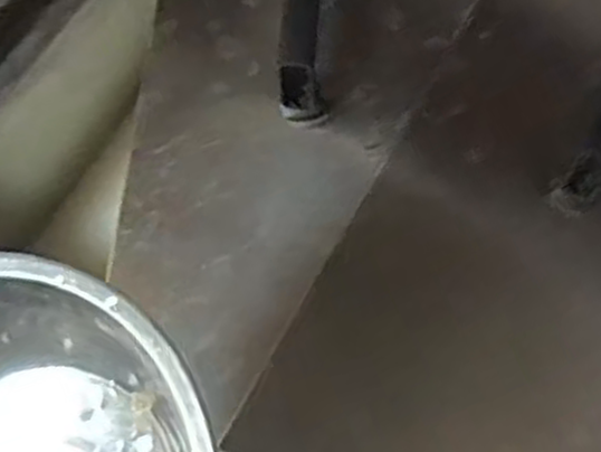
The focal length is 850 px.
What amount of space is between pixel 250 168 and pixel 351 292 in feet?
0.397

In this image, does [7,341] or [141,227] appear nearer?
[7,341]

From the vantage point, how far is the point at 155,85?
606mm

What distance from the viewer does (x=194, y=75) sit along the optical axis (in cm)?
60.0

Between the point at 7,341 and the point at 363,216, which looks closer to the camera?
the point at 7,341

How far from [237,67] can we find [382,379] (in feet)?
0.777

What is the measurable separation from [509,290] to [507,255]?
2.1 cm

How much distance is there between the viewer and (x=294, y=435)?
1.623ft

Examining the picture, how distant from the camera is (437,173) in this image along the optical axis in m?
0.521

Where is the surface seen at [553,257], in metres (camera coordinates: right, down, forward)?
(0.154, 0.020, 0.504)

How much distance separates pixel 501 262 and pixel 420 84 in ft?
0.474

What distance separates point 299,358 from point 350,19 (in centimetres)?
24.4

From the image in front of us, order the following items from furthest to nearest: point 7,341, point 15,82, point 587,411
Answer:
point 15,82
point 587,411
point 7,341

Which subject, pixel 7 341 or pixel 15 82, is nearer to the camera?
pixel 7 341

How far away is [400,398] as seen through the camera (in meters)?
0.496

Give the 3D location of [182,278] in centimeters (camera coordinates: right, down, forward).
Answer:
(-7.1, 3.2, 55.5)

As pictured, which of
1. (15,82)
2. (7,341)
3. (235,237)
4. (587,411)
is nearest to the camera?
(7,341)

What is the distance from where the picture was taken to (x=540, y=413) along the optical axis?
0.486 meters

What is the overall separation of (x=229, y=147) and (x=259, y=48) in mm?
73

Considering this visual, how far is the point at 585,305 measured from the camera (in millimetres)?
497

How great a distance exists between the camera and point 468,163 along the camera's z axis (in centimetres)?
52.3

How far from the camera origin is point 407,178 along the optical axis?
20.57 inches

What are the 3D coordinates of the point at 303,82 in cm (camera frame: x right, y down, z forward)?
(0.3, -9.4, 56.1)
